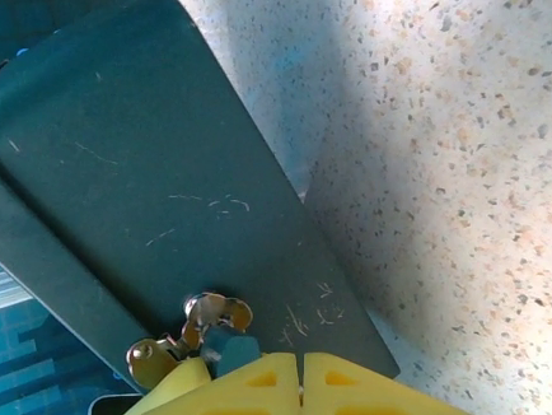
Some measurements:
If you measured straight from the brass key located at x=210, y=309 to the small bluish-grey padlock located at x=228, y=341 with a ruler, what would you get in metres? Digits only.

0.028

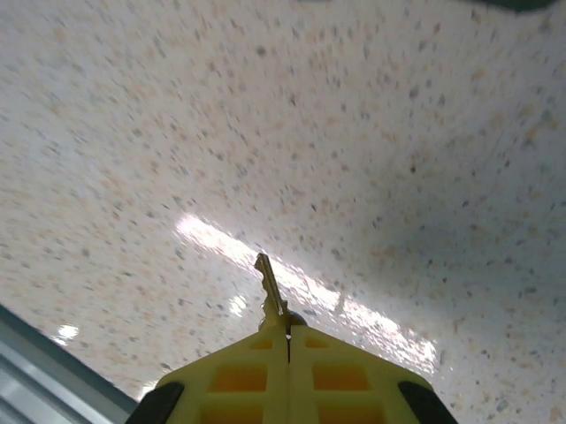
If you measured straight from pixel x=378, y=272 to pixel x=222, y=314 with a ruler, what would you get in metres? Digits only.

0.075

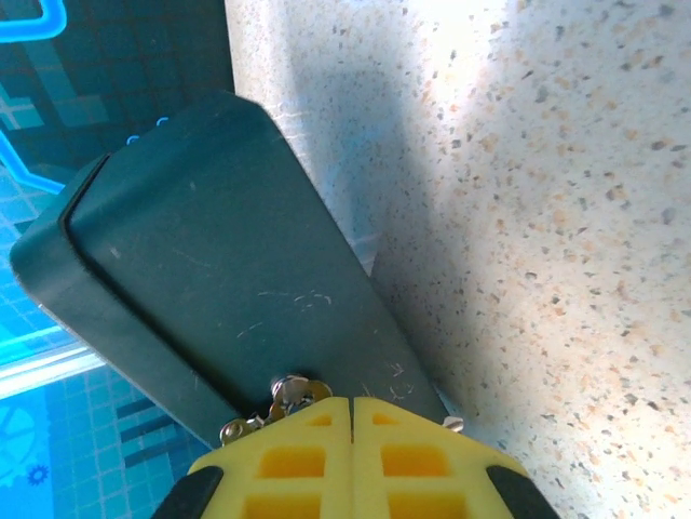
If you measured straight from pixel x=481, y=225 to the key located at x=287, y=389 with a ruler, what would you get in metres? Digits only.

0.086

